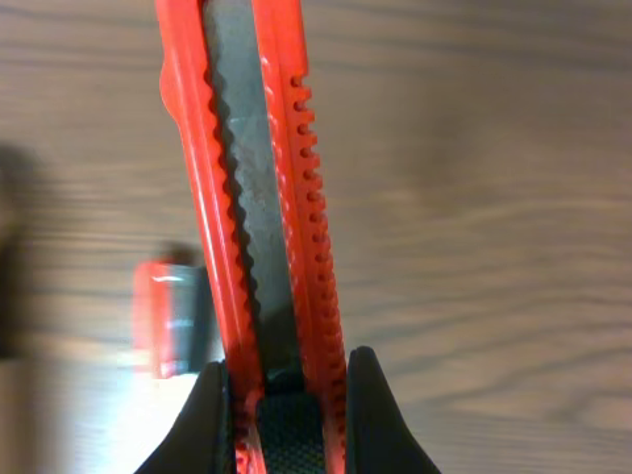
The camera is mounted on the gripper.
I want to know how far point (58, 238) is from point (412, 352). Give it in mm.
236 millimetres
What distance separates point (472, 210) from the camera in mm?
246 millimetres
Work out which of point (241, 175) and point (58, 238) is closer to the camera.
Point (241, 175)
i need the depth for point (412, 352)
Give it in mm.
253 millimetres
What's the depth to point (112, 206) in mm?
264 millimetres
Range to point (506, 232) in mm?
246 millimetres
Depth reading at point (275, 66) in mm?
71 millimetres
